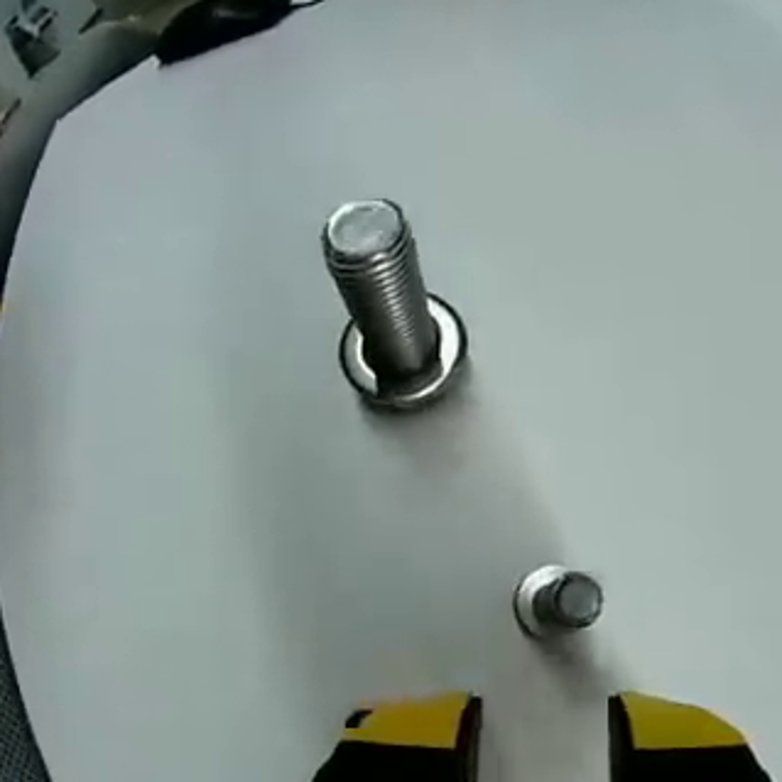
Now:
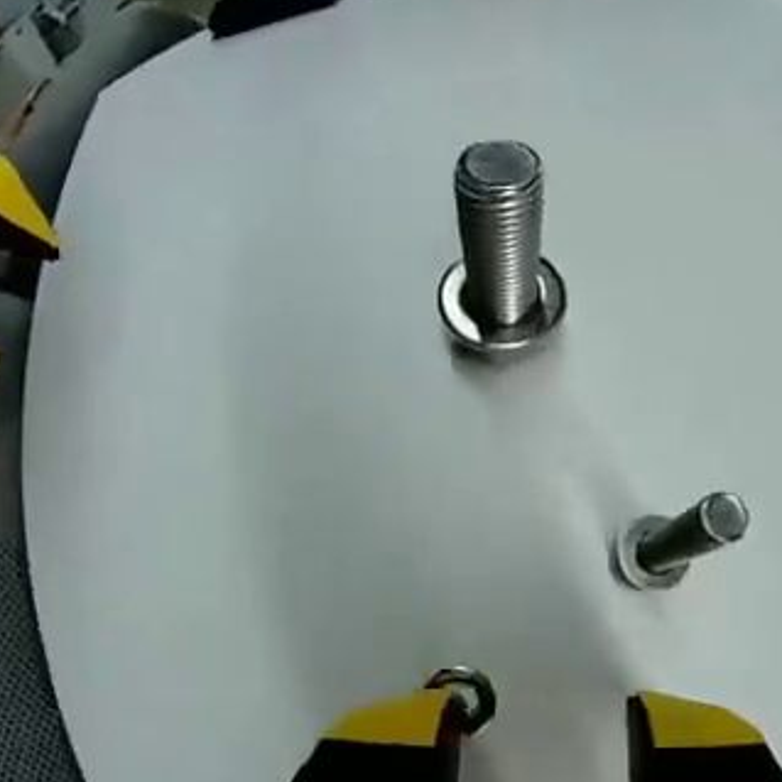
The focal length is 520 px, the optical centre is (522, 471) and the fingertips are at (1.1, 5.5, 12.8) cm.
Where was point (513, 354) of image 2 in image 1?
[418, 402]
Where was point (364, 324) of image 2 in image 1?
[281, 373]
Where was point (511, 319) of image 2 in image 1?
[410, 370]
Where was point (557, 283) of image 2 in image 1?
[456, 326]
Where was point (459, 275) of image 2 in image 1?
[356, 331]
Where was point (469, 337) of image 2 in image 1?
[369, 390]
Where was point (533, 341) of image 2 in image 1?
[433, 391]
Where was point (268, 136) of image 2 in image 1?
[206, 170]
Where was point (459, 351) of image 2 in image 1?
[365, 402]
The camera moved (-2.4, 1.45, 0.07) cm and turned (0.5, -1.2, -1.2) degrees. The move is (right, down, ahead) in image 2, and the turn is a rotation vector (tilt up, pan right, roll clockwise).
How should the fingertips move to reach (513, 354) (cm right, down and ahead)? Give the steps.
Match in image 1: (418, 402)
Lens distortion: small
Corrected for the turn = (418, 402) rotated by (-0.5, 1.2, 1.2) degrees = (431, 405)
Disparity in x = 431 - 513 = -82 px
Pixels from centre = 431 - 522 = -91 px
Depth = (focal length · move right - pixels from centre · move ahead) / disparity = (520 · (-2.4) - (-91) · 0.07) / (-82) = (-1248 - (-6.37)) / (-82) = -1241.63 / (-82) = 15.1 cm
Right of the camera = (x - centre x) · depth / focal length = (513 - 522) · 15.1 / 520 = -0.3 cm
Down from the camera = (y - centre y) · depth / focal length = (354 - 471) · 15.1 / 520 = -3.4 cm
From the fingertips = (right, down, depth) - fingertips = (-0.3, -3.4, 15.1) - (1.1, 5.5, 12.8) = (-1.4, -8.9, 2.3) cm
Between the fingers? no
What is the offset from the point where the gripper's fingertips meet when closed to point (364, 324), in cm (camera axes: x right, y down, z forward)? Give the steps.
Match in image 1: (281, 373)
Lens distortion: too large to triangulate
Estimated depth ≈ 15.9 cm
Right of the camera ≈ -5.2 cm
Down from the camera ≈ -4.8 cm
From the fingertips = (right, down, depth) - fingertips = (-5.2, -4.8, 15.9) - (1.1, 5.5, 12.8) = (-6.3, -10.3, 3.1) cm
Between the fingers? no
